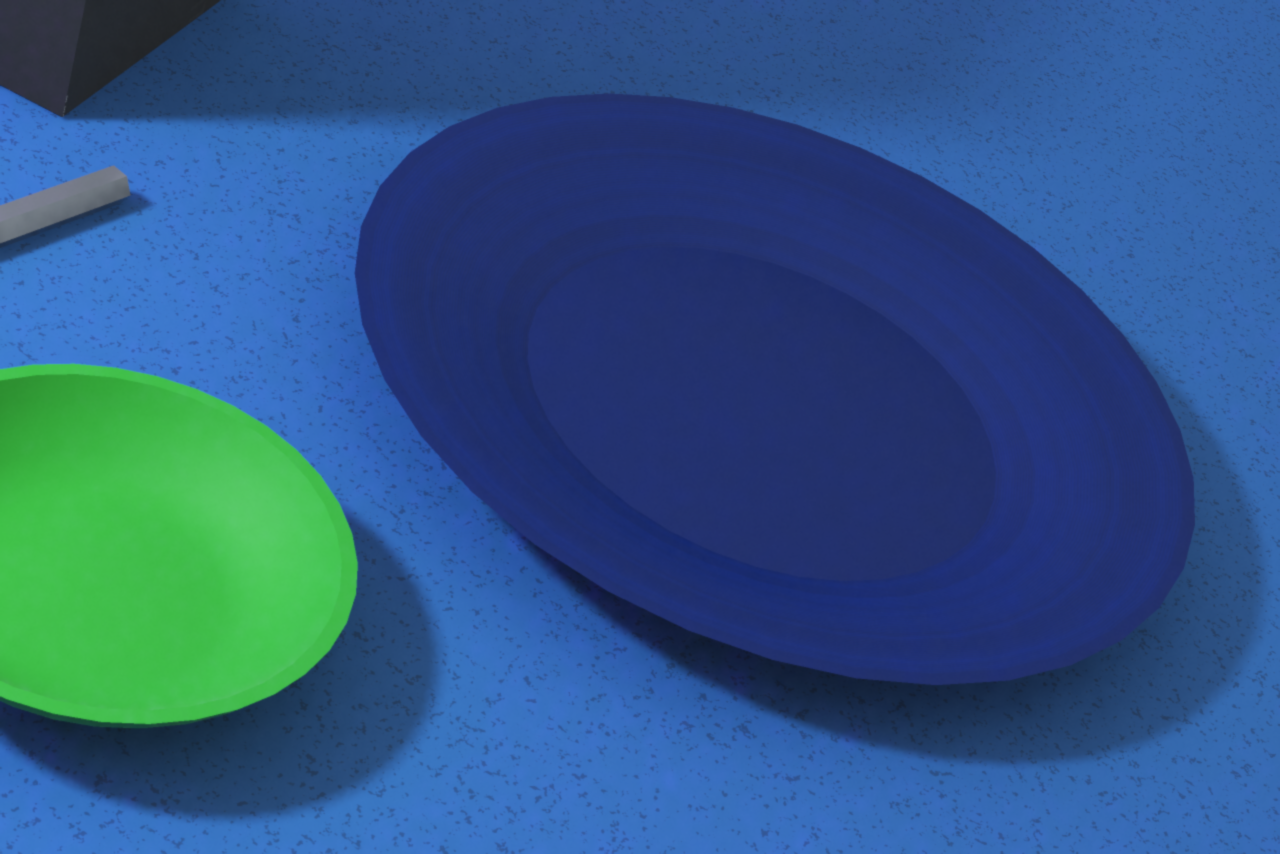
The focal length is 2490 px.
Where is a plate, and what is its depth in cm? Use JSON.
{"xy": [775, 389], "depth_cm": 56.8}
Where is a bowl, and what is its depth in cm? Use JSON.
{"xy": [157, 551], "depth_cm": 46.9}
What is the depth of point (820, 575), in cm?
52.3
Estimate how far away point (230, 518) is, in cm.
47.7
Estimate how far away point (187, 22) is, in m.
0.61
